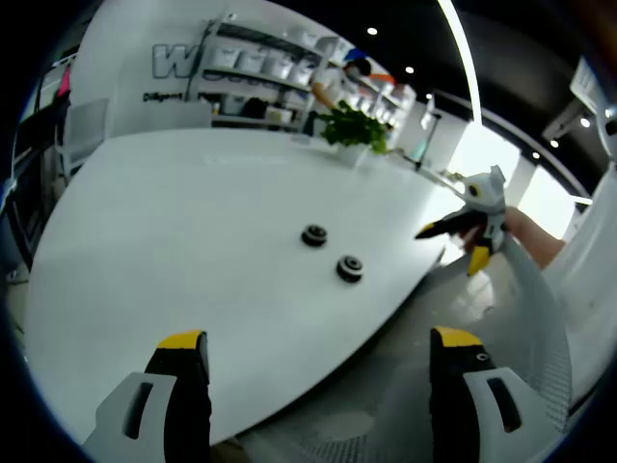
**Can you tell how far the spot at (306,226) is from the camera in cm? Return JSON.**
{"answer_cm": 35.0}

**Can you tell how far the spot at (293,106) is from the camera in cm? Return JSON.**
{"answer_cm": 258.5}

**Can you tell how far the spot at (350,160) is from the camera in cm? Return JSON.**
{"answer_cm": 93.2}

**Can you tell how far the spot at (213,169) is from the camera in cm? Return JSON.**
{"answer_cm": 47.7}

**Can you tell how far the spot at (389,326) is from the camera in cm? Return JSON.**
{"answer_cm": 26.2}

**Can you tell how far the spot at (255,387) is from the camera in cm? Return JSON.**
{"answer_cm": 14.5}

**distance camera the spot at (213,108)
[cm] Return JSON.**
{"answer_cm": 162.8}

